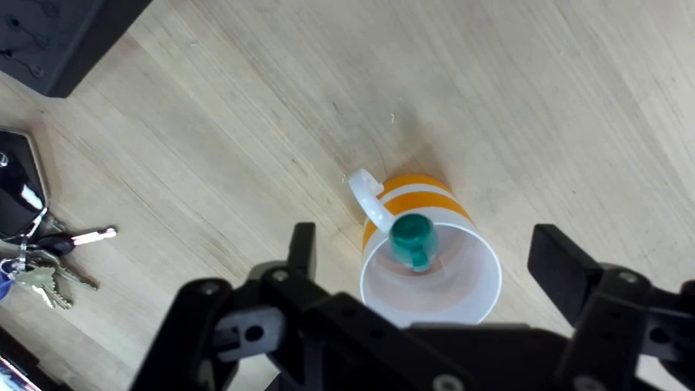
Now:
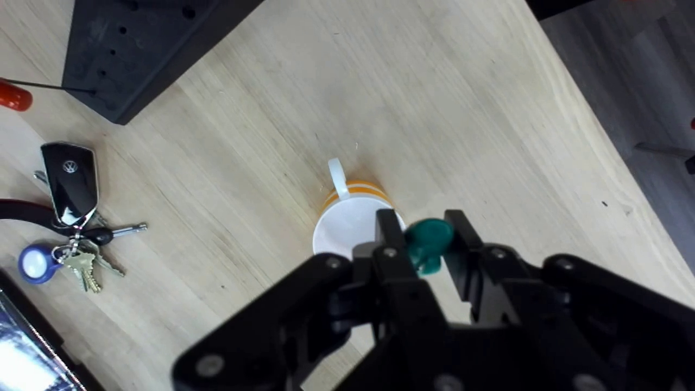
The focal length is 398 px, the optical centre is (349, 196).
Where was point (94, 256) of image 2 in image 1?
[54, 270]
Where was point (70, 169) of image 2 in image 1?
[2, 163]
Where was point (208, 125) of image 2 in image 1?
[181, 94]
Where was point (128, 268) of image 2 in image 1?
[102, 280]
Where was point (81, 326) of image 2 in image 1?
[56, 345]
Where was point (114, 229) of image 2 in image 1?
[75, 234]
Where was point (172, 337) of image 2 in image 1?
hidden
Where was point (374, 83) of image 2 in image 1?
[419, 23]
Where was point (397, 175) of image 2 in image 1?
[449, 157]
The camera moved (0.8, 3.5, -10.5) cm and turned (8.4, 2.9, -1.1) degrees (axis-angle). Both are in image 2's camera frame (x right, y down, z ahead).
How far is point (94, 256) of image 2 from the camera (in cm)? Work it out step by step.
Match in image 1: (54, 270)
Lens distortion: small
With the camera's turn undone = (54, 270) rotated by (-8.4, -2.9, 1.1) degrees = (7, 331)
Disparity in x = 7 − 94 = -87 px
Pixels from centre = 7 − 349 = -342 px
Depth = (focal length × move right − pixels from centre × move ahead) / disparity = (398 × 0.8 − (-342) × (-10.5)) / (-87) = (318.4 − 3591) / (-87) = -3272.6 / (-87) = 37.6 cm
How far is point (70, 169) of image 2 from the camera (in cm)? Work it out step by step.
Match in image 1: (2, 163)
Lens distortion: small
With the camera's turn undone = (2, 163) rotated by (-8.4, -2.9, 1.1) degrees = (-34, 214)
Disparity in x = -34 − 70 = -104 px
Pixels from centre = -34 − 349 = -383 px
Depth = (focal length × move right − pixels from centre × move ahead) / disparity = (398 × 0.8 − (-383) × (-10.5)) / (-104) = (318.4 − 4021.5) / (-104) = -3703.1 / (-104) = 35.6 cm
